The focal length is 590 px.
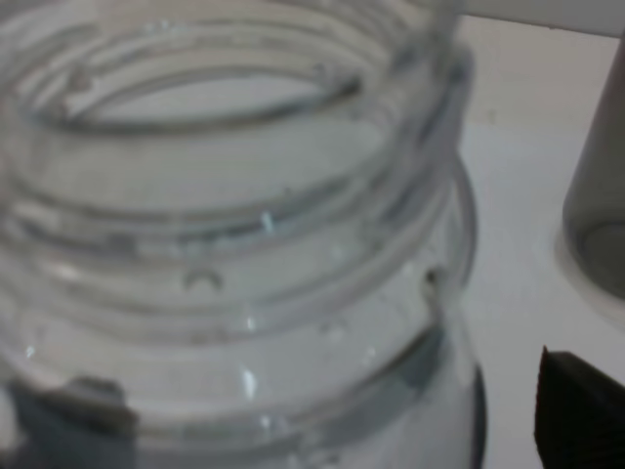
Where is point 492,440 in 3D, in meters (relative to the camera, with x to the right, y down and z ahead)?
(0.065, 0.075, 0.220)

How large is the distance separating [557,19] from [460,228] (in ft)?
0.651

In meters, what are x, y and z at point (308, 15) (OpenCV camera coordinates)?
(-0.005, -0.159, 0.431)

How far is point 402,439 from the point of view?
0.217 meters

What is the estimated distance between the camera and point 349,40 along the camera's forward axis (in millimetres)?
412

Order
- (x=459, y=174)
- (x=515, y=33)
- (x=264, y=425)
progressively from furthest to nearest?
(x=515, y=33)
(x=459, y=174)
(x=264, y=425)

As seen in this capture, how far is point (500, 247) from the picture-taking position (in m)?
0.284

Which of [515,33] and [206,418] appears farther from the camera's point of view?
[515,33]

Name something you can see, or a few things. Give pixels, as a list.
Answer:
- grey cup (602, 194)

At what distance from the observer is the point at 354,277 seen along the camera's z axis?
0.864 ft

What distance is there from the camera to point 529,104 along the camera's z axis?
35.9cm

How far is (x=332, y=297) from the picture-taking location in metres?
0.256

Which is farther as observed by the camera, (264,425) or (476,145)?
(476,145)

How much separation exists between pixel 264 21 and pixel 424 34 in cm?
11.3

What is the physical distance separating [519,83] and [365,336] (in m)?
0.213

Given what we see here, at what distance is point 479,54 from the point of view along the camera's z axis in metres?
0.390

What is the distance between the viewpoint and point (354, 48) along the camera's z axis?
0.406 m

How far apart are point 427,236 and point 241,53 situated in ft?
0.671
